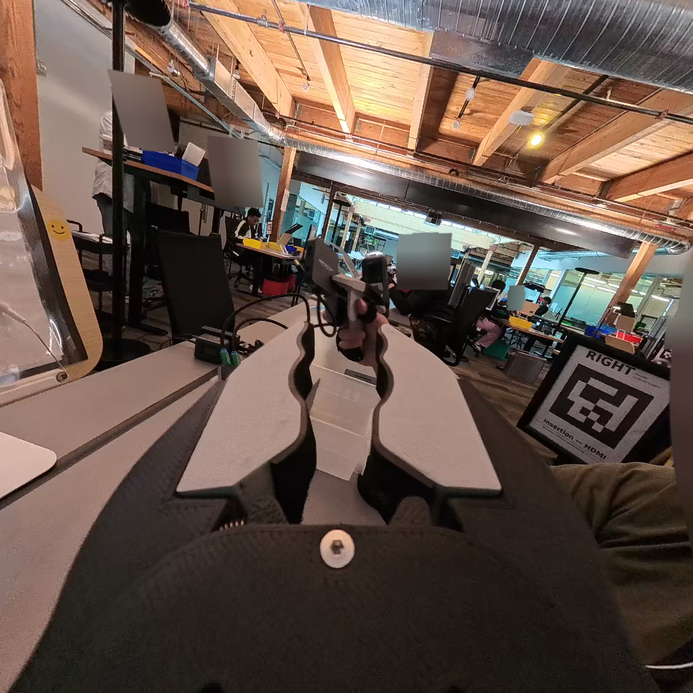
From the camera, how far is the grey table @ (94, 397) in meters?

~0.52 m.

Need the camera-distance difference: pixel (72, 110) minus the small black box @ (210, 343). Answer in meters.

~3.08 m.

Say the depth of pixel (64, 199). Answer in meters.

~3.96 m.

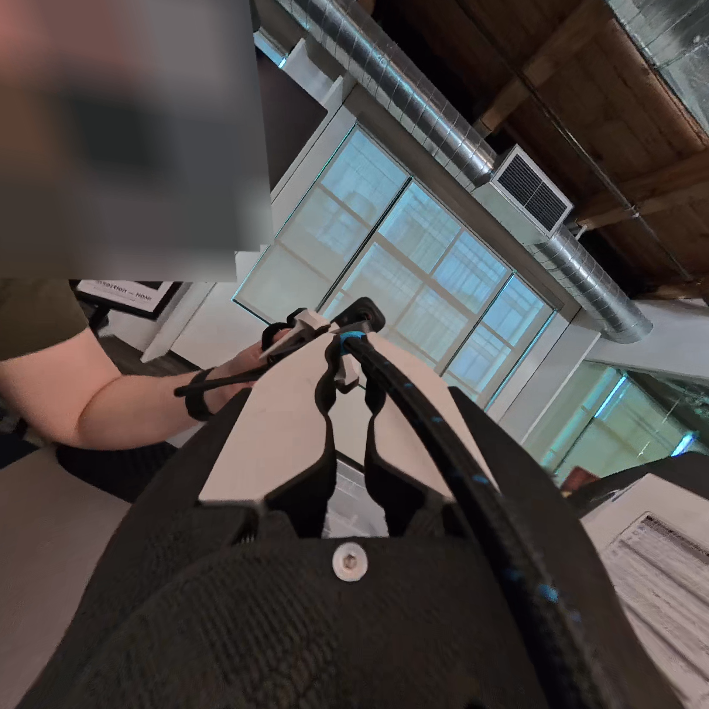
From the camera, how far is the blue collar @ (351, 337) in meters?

~0.13 m.

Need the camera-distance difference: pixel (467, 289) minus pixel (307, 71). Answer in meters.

~0.93 m.

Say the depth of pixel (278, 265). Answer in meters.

~2.88 m.

